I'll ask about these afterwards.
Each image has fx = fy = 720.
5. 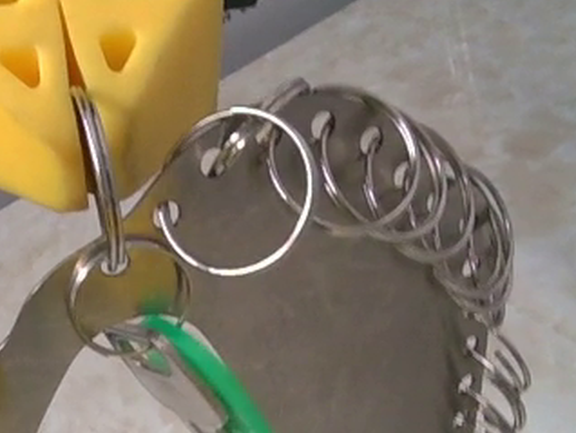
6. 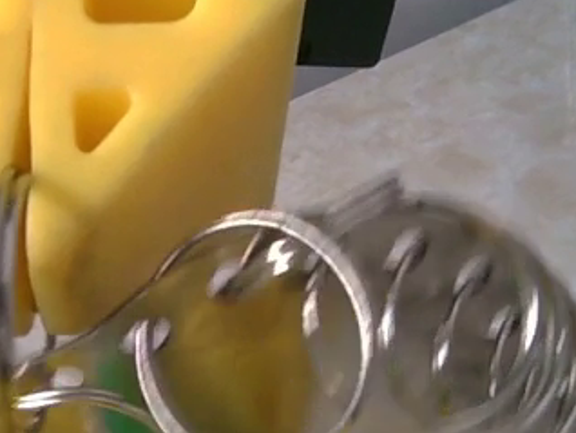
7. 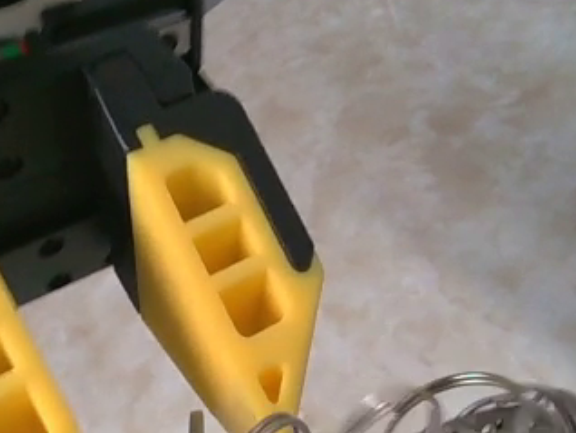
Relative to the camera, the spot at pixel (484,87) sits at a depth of 55.5 centimeters.
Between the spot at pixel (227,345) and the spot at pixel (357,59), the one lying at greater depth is the spot at pixel (357,59).
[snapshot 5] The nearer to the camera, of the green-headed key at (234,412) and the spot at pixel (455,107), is the green-headed key at (234,412).
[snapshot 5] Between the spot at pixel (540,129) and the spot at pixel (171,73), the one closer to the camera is the spot at pixel (171,73).
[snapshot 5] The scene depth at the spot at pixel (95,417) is 45.3 centimeters.
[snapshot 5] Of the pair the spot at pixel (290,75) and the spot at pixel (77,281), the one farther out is the spot at pixel (290,75).
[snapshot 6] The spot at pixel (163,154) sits 6.1 centimeters from the camera.
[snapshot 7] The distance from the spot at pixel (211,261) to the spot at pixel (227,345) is 1.8 centimeters.
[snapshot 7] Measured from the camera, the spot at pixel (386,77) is 60.3 centimeters away.
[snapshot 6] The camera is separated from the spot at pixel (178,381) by 7.7 centimeters.
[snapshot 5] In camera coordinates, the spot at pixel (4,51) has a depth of 8.9 centimeters.
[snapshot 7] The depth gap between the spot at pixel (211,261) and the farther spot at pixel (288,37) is 56.1 centimeters.
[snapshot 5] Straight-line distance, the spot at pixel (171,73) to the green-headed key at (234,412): 6.0 centimeters.
